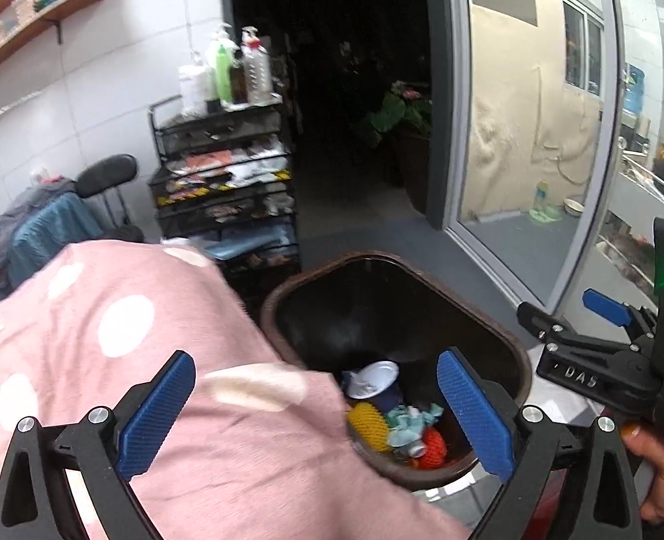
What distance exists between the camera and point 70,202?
82.8cm

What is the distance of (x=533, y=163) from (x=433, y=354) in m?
1.791

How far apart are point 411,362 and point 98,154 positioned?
1.415m

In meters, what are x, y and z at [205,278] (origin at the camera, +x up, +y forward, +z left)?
(-0.012, 0.368, 0.163)

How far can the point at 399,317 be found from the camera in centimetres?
44.7

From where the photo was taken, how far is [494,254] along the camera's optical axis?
4.424ft

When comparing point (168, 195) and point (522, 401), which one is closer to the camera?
point (522, 401)

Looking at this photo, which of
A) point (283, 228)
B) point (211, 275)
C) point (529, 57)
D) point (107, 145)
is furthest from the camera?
point (529, 57)

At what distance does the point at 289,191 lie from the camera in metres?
0.686

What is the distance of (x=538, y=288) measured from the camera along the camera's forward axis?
3.923 feet

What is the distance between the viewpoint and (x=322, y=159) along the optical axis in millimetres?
2983

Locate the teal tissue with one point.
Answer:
[407, 421]

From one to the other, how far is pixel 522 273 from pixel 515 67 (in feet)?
3.639

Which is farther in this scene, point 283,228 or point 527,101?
point 527,101

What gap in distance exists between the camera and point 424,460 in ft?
1.338

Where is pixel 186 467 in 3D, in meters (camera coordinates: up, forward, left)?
(-0.125, 0.145, 0.089)

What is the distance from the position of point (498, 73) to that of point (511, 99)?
182mm

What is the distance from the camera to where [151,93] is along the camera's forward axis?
2.981ft
